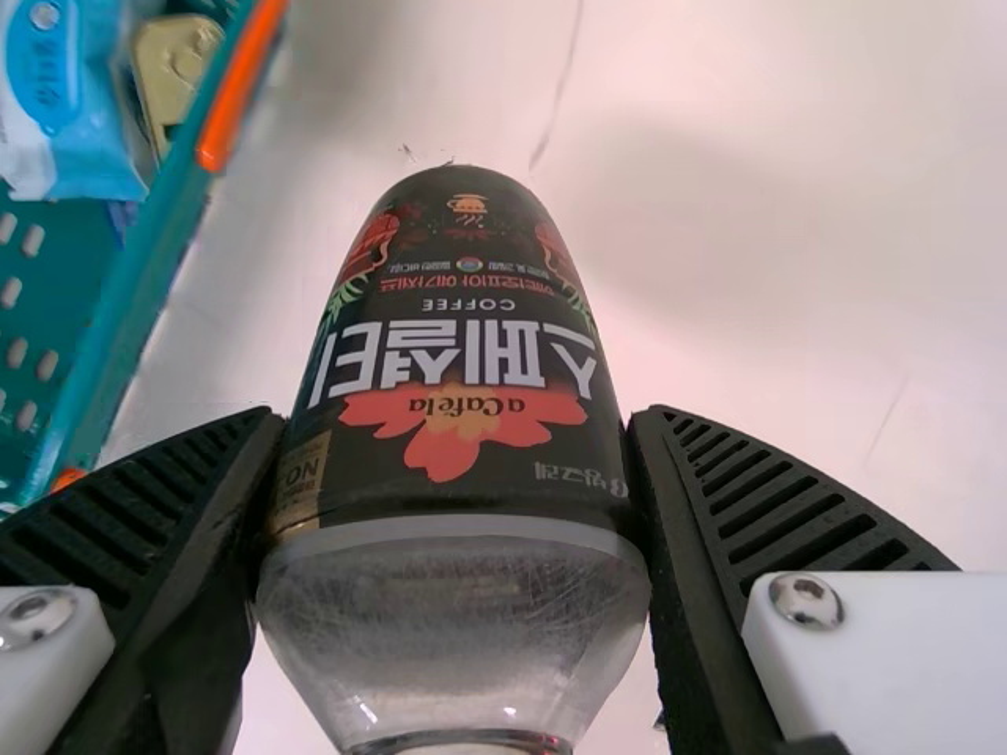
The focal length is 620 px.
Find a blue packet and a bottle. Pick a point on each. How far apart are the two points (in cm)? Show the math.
Blue packet: pixel (68, 132), depth ≈ 33.8 cm
Bottle: pixel (452, 598), depth ≈ 8.6 cm
Difference across the image ≈ 28.6 cm
Depth difference = 33.8 - 8.6 = 25.2 cm
Total distance = √(difference across the image² + depth difference²) = √(28.6² + 25.2²) = 38.1 cm
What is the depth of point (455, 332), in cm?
10.8
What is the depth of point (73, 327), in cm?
39.7
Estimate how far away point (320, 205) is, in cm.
27.9
